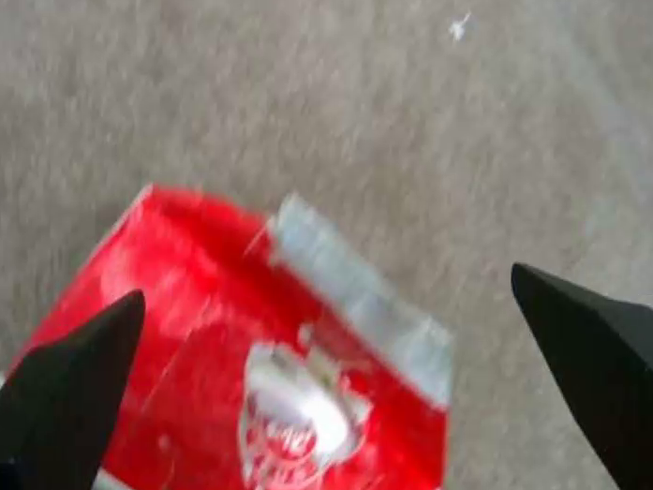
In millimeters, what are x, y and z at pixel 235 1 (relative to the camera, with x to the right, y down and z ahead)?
(-45, -89, 223)

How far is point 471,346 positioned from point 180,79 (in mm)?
173

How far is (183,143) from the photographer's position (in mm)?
190

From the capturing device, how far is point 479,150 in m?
0.290

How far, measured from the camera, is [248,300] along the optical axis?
0.139m

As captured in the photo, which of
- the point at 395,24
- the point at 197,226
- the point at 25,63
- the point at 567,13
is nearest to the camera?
the point at 197,226

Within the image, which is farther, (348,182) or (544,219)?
(544,219)

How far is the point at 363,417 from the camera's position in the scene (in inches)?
6.04

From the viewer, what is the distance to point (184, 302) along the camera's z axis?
0.441 feet

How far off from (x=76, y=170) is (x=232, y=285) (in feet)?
0.249

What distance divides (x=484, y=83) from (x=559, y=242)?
90mm

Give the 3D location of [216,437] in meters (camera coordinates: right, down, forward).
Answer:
(-0.033, 0.044, 0.139)

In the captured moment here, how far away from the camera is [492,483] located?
0.746 feet

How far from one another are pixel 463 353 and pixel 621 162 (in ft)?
0.748

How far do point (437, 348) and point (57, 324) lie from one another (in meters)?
0.109

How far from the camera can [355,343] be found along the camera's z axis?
0.446 feet

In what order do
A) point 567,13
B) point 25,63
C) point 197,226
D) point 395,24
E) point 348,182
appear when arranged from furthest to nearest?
point 567,13, point 395,24, point 348,182, point 25,63, point 197,226

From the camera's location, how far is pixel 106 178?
6.68 inches

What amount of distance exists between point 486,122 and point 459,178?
0.048 metres

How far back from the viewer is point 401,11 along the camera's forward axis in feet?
0.938

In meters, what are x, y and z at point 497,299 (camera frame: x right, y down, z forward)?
(0.094, 0.022, 0.264)

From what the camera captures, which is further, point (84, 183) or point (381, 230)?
point (381, 230)

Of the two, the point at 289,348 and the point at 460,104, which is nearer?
the point at 289,348
